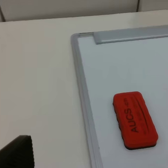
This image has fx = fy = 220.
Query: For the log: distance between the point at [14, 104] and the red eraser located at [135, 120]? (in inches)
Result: 9.1 inches
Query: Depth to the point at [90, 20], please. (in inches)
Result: 24.8 inches
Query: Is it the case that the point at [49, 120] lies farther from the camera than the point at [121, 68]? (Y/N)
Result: N
